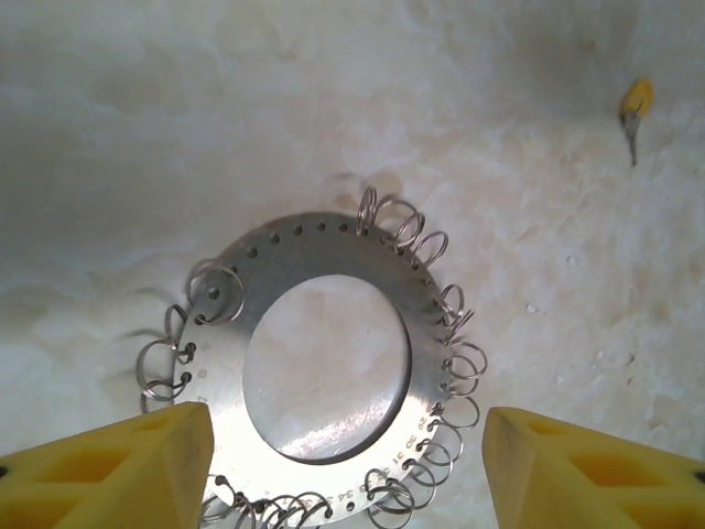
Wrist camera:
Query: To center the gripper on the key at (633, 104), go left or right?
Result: right
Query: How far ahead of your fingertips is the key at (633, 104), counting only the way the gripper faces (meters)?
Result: 0.28
